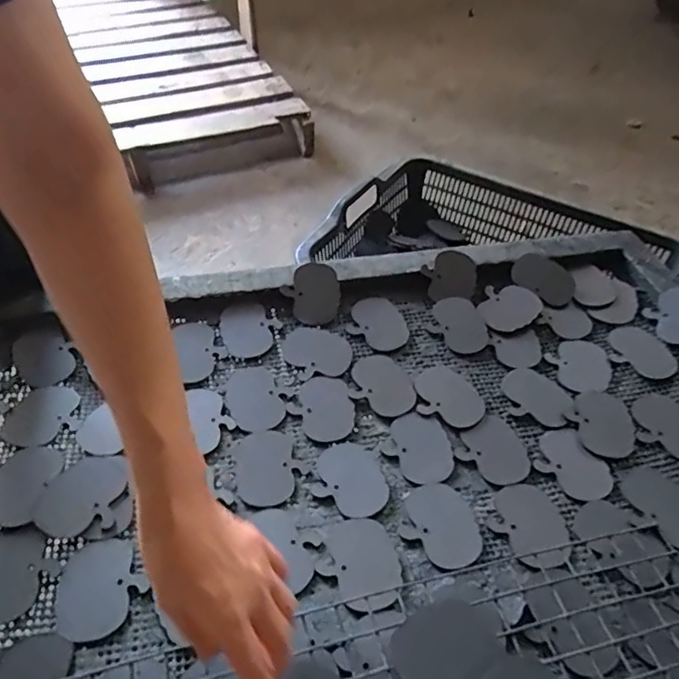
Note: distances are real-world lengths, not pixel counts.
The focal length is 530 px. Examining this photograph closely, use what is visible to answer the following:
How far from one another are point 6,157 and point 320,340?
405mm

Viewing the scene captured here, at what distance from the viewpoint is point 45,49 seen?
22.8cm

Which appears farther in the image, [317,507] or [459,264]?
[459,264]

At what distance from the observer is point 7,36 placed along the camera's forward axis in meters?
0.21

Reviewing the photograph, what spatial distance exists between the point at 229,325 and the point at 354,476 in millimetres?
231

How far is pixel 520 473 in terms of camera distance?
1.698ft

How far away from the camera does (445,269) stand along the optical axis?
0.67 metres

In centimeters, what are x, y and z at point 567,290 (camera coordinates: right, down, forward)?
(27.9, -6.0, 66.6)

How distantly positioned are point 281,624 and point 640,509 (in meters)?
0.35

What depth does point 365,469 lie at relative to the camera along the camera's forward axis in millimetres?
521

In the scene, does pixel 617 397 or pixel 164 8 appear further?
pixel 164 8

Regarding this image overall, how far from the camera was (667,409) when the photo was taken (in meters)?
0.57

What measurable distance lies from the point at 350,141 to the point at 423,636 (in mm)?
1211

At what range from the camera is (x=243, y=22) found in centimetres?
144.1

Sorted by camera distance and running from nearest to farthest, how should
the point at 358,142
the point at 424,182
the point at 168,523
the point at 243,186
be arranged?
the point at 168,523 < the point at 424,182 < the point at 243,186 < the point at 358,142

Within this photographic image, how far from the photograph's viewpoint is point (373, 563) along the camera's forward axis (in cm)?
44.8

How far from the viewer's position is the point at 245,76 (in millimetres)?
1353

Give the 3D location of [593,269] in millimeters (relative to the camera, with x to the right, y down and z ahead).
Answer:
(319, -88, 685)

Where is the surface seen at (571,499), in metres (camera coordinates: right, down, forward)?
(0.217, 0.150, 0.503)

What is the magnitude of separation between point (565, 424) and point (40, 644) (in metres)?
0.51

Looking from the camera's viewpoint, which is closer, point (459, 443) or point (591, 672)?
point (591, 672)

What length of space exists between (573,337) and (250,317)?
37.9cm

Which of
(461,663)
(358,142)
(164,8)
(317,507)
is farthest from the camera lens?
(164,8)
